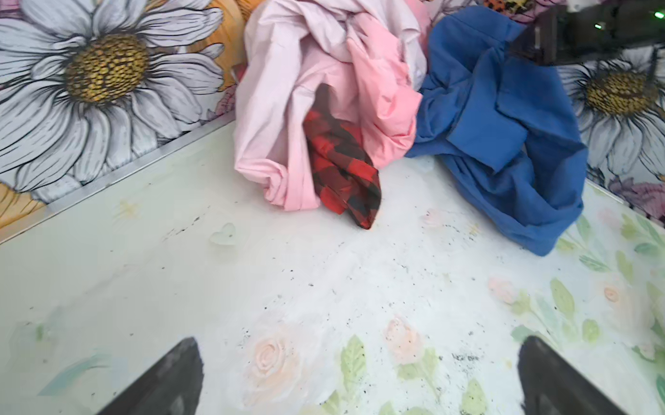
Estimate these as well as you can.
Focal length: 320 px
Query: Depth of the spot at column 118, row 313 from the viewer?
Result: The distance between the lens and the spot at column 118, row 313 is 0.392 m.
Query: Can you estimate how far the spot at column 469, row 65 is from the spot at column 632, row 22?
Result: The estimated distance from the spot at column 469, row 65 to the spot at column 632, row 22 is 0.294 m.
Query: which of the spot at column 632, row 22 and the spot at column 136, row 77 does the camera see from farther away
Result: In terms of distance to the camera, between the spot at column 632, row 22 and the spot at column 136, row 77 the larger belongs to the spot at column 136, row 77.
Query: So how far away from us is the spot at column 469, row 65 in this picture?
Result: Measured from the camera, the spot at column 469, row 65 is 0.582 m away.
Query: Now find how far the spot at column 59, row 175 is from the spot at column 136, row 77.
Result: Measured point to point, the spot at column 136, row 77 and the spot at column 59, row 175 are 0.158 m apart.
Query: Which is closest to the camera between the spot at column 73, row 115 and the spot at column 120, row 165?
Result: Comparing the spot at column 73, row 115 and the spot at column 120, row 165, the smaller distance from the camera belongs to the spot at column 73, row 115.
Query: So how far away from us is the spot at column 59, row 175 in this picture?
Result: The camera is separated from the spot at column 59, row 175 by 0.469 m.
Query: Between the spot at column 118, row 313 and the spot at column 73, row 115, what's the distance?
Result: The spot at column 118, row 313 and the spot at column 73, row 115 are 0.242 m apart.
